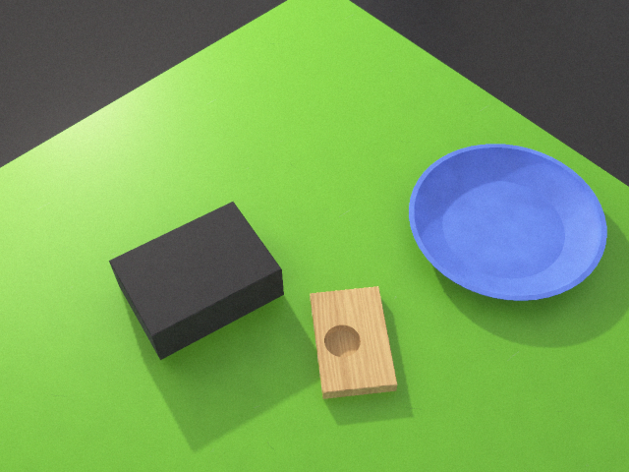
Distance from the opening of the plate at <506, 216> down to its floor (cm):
1.8
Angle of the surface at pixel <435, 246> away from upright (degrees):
64
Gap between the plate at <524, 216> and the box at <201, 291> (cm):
13.0
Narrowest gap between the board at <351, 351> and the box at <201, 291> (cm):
2.5
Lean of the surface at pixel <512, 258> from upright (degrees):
90
